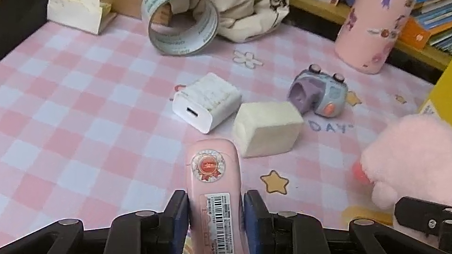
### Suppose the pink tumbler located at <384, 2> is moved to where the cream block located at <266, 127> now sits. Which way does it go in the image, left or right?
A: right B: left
B: left

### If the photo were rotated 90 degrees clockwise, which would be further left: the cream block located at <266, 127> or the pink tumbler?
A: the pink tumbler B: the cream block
B: the cream block

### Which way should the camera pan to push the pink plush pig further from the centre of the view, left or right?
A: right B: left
B: left

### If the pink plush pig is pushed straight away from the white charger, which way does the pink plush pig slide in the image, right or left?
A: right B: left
A: right

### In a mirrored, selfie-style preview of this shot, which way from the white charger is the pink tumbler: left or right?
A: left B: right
A: left

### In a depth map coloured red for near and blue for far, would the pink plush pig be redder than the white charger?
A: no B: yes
B: yes

